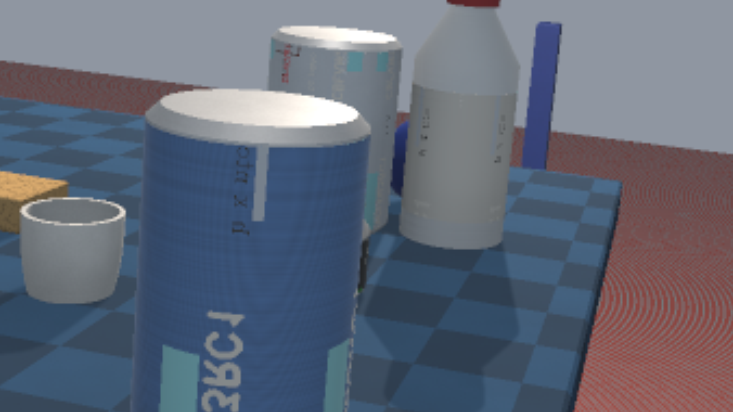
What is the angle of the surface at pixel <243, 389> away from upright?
0 deg

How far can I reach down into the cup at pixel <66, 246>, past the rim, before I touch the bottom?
3.1 centimetres

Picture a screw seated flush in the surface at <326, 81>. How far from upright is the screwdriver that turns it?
90 deg

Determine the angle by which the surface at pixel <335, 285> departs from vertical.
0 deg

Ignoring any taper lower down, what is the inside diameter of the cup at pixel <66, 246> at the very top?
4.1 centimetres

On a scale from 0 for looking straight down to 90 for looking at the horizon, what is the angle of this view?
75 deg

